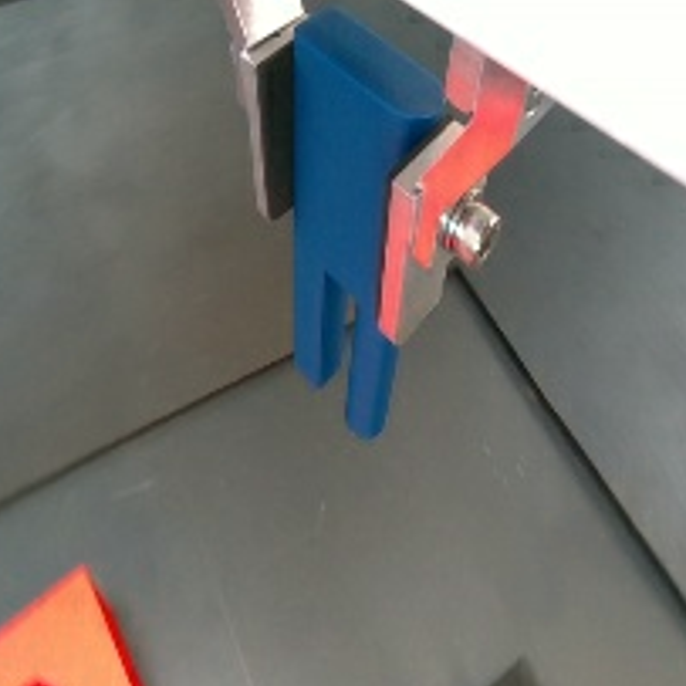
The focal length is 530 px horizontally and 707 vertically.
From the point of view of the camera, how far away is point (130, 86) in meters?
0.320

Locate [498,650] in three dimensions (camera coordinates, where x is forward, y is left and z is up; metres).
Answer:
(0.315, -0.092, -0.137)

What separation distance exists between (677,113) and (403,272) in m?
0.062

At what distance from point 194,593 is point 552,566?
8.88 inches

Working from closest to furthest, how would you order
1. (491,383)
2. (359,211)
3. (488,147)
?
(488,147), (359,211), (491,383)

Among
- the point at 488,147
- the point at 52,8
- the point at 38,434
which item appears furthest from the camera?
the point at 38,434

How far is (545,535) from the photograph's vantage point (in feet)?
1.151

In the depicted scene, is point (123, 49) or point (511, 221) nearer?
point (123, 49)

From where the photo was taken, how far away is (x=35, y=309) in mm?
312

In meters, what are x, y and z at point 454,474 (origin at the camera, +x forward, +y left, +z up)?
(0.365, -0.076, -0.068)

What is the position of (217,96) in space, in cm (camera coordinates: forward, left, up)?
(34.4, 8.2, 12.2)

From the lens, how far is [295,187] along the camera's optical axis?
14.6cm

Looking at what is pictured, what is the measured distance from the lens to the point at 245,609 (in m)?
0.310

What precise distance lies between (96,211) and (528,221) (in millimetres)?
310

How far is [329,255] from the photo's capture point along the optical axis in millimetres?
148

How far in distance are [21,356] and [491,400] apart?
319 millimetres

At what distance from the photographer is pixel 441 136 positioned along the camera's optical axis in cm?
10.8

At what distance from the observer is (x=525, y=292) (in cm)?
40.7

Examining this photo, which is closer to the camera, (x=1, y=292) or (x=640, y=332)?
(x=1, y=292)

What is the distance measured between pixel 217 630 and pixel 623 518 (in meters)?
0.271

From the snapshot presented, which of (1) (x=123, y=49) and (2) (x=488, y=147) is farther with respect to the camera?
(1) (x=123, y=49)

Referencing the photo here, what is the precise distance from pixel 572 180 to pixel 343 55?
0.330 metres

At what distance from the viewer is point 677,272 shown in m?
0.355
